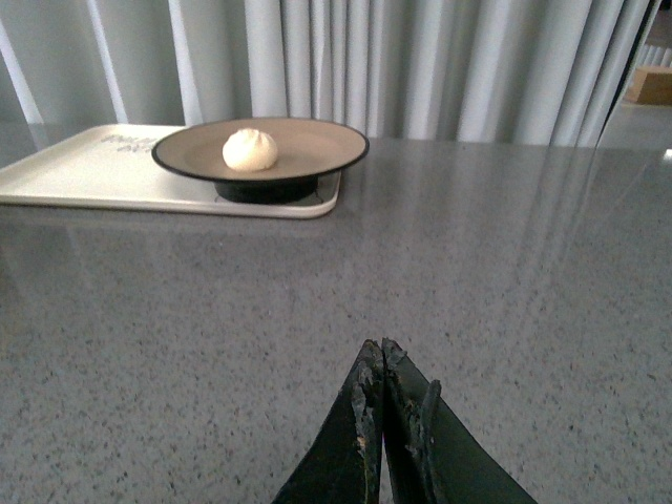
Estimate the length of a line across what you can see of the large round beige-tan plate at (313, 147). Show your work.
Physical span ≈ 22.1 cm
Opposite edges: (152, 151), (366, 151)
Span in the image = 366 - 152 = 214 px
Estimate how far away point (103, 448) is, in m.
0.20
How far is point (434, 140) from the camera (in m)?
0.66
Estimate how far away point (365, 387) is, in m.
0.08
